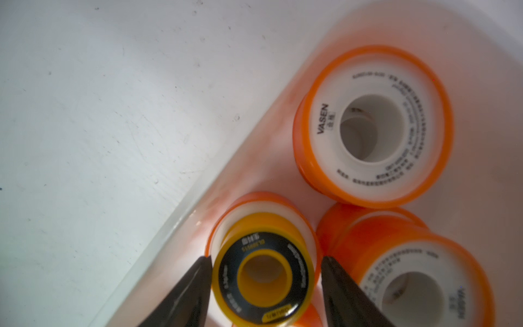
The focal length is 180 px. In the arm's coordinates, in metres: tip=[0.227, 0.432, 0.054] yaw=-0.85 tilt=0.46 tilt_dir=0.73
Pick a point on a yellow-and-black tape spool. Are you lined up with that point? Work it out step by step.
Yellow-and-black tape spool: pixel (263, 241)
Spot straight below the gripper: (264, 235)
Gap right in the image ≈ 0.000 m
Gap up in the image ≈ 0.018 m, ignoring height (the point only appears below the landing spot because of the viewpoint)
Image right, in the arm's axes = (cos(yaw), sin(yaw)) = (cos(-0.85), sin(-0.85)) = (0.660, -0.751)
Image up, in the arm's axes = (-sin(yaw), cos(yaw)) = (0.751, 0.660)
Move = gap right * image right + gap up * image up = 0.000 * (0.660, -0.751) + 0.018 * (0.751, 0.660) = (0.014, 0.012) m
Target = tip + move = (0.227, 0.432) + (0.014, 0.012) = (0.241, 0.444) m
Length of the move = sqrt(0.014^2 + 0.012^2) = 0.018 m
Lined up (within 0.02 m)? 0.018 < 0.02, so yes
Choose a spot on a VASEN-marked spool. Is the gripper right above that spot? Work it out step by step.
VASEN-marked spool: pixel (325, 118)
Spot straight below the gripper: (264, 235)
Gap right in the image ≈ 0.028 m
Gap up in the image ≈ 0.070 m
Image right, in the arm's axes = (cos(yaw), sin(yaw)) = (cos(-0.85), sin(-0.85)) = (0.660, -0.751)
Image up, in the arm's axes = (-sin(yaw), cos(yaw)) = (0.751, 0.660)
Move = gap right * image right + gap up * image up = 0.028 * (0.660, -0.751) + 0.070 * (0.751, 0.660) = (0.071, 0.025) m
Target = tip + move = (0.227, 0.432) + (0.071, 0.025) = (0.298, 0.457) m
Length of the move = sqrt(0.071^2 + 0.025^2) = 0.075 m
Lined up (within 0.02 m)? 0.075 >= 0.02, so no
